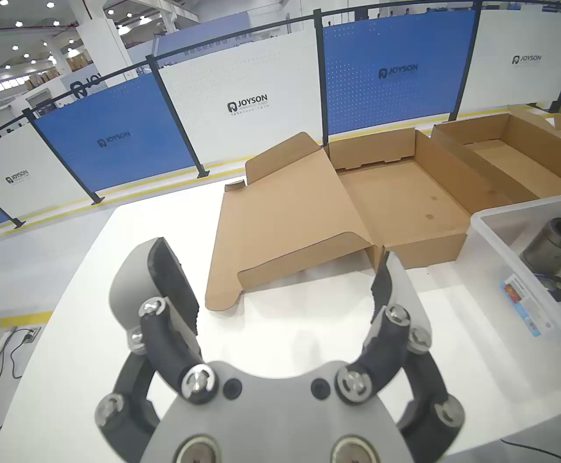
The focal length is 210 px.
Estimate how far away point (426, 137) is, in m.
0.435
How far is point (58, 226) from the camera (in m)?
2.333
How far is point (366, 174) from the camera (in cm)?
48.5
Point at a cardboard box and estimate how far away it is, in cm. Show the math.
Pixel: (299, 214)
Opposite edges: (217, 231), (479, 174)
Span in pixels = √((479 − 217)² + (231 − 174)²) = 268 px
Actual span ≈ 48.7 cm
Depth = focal length × actual span / span in pixels = 210 × 48.7 / 268 = 38.2 cm
